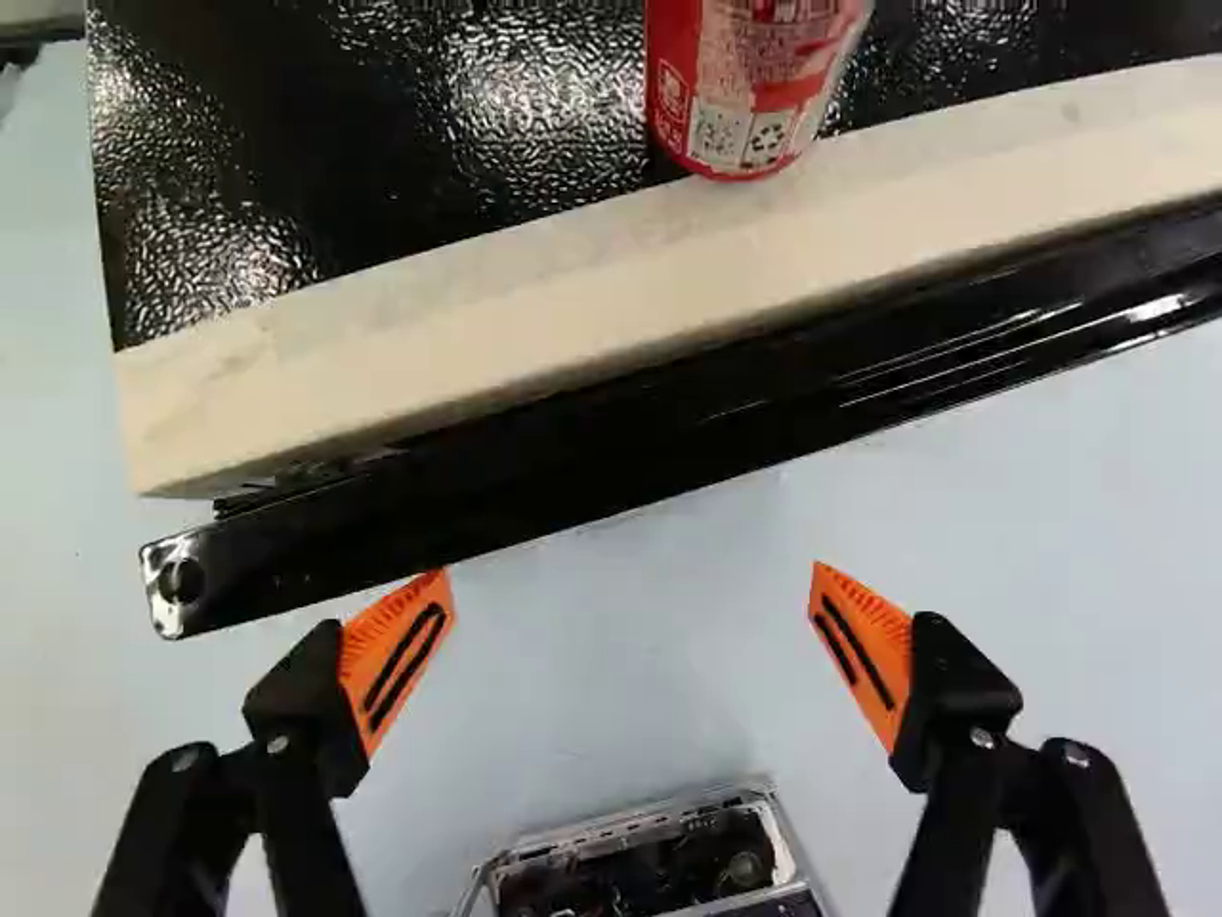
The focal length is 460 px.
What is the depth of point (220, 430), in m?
0.15
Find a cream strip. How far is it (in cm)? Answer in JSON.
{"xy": [573, 287], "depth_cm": 14.9}
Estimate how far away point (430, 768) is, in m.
0.90
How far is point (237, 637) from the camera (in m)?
0.93
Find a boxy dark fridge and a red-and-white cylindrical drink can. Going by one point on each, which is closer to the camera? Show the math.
Boxy dark fridge: at (363, 144), depth ≈ 16.1 cm
Red-and-white cylindrical drink can: at (749, 86), depth ≈ 11.6 cm
Compare the depths: 11.6 < 16.1
Answer: red-and-white cylindrical drink can
